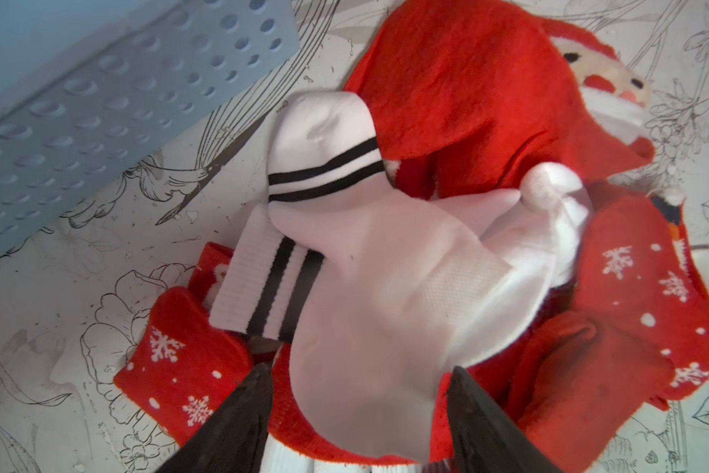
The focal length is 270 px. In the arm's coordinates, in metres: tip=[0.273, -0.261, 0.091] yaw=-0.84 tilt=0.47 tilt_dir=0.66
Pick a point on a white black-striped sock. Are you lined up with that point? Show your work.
White black-striped sock: at (363, 284)
Going straight down, the gripper lands at: (360, 380)
Gap right in the picture: about 0.001 m
Gap up in the picture: about 0.031 m
Picture right, in the arm's axes = (cos(yaw), sin(yaw)) = (cos(-0.84), sin(-0.84)) = (0.667, -0.745)
Picture up, in the arm's axes = (-sin(yaw), cos(yaw)) = (0.745, 0.667)
Move = gap right * picture right + gap up * picture up = 0.001 * (0.667, -0.745) + 0.031 * (0.745, 0.667) = (0.024, 0.020) m
Target = tip + move = (0.273, -0.261) + (0.024, 0.020) = (0.297, -0.241) m
Length of the move = sqrt(0.024^2 + 0.020^2) = 0.031 m
Lined up (within 0.02 m)? 0.031 >= 0.02, so no
